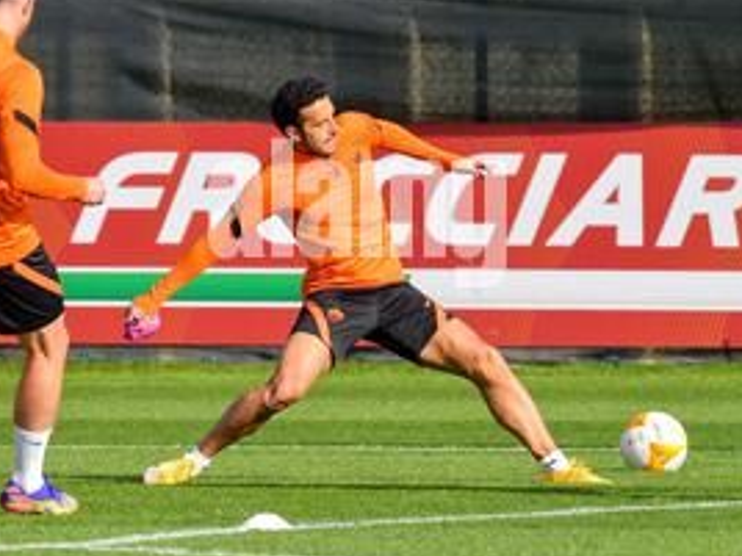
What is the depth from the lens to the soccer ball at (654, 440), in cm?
1484.4
